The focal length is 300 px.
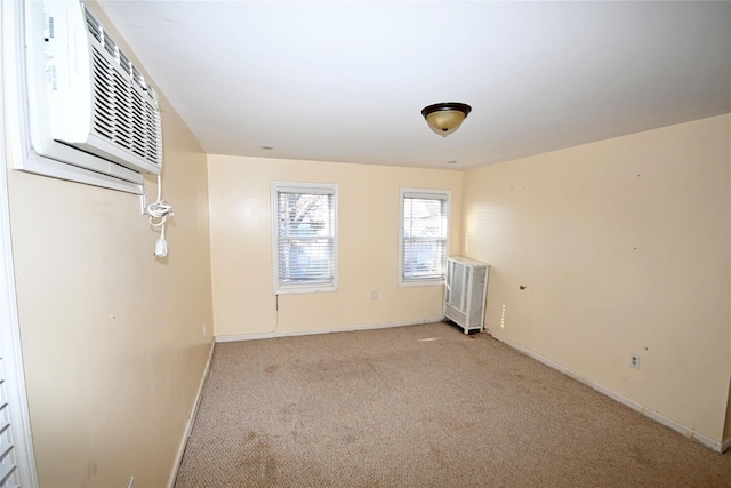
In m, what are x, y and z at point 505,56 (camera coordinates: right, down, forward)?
(0.62, -0.82, 1.31)

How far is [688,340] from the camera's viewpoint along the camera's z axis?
213cm

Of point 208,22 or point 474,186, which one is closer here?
point 208,22

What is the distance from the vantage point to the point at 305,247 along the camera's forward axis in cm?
392

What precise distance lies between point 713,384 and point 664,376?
26 cm

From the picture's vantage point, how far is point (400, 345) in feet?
12.0

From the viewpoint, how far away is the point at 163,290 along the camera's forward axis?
1.73 metres

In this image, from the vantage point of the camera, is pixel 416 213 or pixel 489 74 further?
pixel 416 213

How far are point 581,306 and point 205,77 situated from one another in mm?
3480

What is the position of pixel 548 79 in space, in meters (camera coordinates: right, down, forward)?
(0.93, -0.83, 1.51)

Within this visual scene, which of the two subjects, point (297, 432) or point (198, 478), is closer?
point (198, 478)

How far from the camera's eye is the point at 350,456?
194 cm

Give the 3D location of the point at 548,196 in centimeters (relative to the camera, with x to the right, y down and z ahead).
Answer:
(192, -50, 312)

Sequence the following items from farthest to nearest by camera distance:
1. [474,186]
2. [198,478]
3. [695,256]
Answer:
[474,186] > [695,256] > [198,478]

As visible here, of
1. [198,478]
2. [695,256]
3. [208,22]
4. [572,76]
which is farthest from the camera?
[695,256]

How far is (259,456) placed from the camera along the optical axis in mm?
1934

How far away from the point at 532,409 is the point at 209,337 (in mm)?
3206

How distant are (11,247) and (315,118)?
1801 millimetres

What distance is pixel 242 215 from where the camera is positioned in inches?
143

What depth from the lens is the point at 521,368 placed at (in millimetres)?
3098

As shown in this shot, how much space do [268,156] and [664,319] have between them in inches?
156

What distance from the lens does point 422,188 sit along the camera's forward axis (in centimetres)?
428

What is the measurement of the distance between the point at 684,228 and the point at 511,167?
176cm
